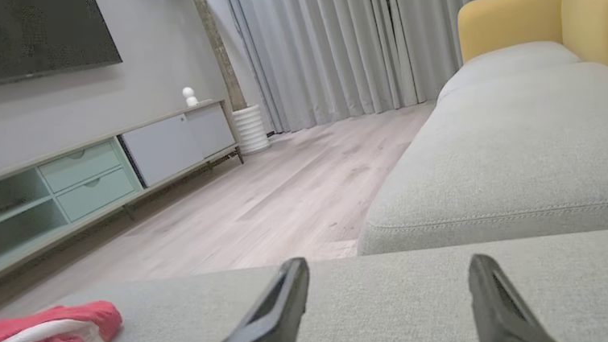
I'd like the distance from the camera to the spot at pixel <281, 135>. [metres] A rough figure will do.
=> 4.1 m
I'd like the distance from the camera to the spot at pixel <195, 40>. [metres] A rough figure will do.
=> 3.6 m
I'd like the distance from the camera to the spot at pixel <152, 172>. [metres] A rough figure will do.
=> 2.5 m
I'd like the distance from the camera to the spot at pixel <37, 287>. [metres] A rough figure will do.
=> 1.9 m
I'd like the distance from the camera to the spot at pixel <138, 167>. [metres] A rough figure will do.
=> 2.4 m
I'd like the distance from the camera to the spot at pixel <1, 142>. [metres] A rough figure will do.
=> 2.2 m
How much is the distance from the spot at pixel <281, 135> to the spot at pixel <195, 40> in metres? A rough figure will do.
=> 1.1 m
So is the spot at pixel <142, 161> further from the camera than 1.4 m, would you say?
=> Yes
